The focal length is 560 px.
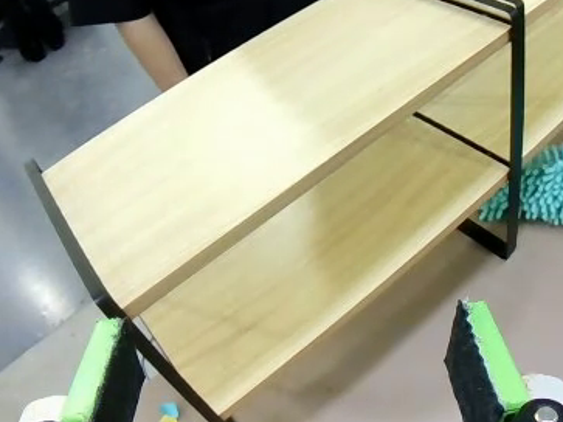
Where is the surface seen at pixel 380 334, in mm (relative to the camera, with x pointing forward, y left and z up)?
(667, -120, -151)

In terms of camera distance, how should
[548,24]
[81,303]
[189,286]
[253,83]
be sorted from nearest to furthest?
[253,83] → [189,286] → [548,24] → [81,303]

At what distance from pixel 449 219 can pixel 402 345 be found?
0.591 ft

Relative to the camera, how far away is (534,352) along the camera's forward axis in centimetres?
59.4

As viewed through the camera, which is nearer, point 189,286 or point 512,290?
point 189,286

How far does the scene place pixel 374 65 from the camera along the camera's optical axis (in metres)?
0.451

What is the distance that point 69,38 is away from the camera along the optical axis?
12.005 ft

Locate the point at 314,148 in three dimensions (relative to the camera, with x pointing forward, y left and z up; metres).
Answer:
(0.402, -0.023, 0.045)

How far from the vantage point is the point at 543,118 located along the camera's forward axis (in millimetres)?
614

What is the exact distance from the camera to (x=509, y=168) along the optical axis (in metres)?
0.576

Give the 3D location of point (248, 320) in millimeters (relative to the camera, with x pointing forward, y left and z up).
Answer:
(535, 31, -105)

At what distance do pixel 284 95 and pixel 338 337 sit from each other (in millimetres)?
343

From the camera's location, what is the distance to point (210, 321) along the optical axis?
1.790 feet

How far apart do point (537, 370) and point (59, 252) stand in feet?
6.539

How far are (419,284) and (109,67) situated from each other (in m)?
2.881

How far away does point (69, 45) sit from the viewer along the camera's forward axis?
3.541m

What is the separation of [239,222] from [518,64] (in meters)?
0.298

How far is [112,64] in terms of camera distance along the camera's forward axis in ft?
10.433

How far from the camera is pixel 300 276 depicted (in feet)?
1.820

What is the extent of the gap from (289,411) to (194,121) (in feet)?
1.182

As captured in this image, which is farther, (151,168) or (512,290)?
(512,290)

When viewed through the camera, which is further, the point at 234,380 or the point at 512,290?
the point at 512,290

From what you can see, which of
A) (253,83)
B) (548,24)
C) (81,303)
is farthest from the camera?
(81,303)
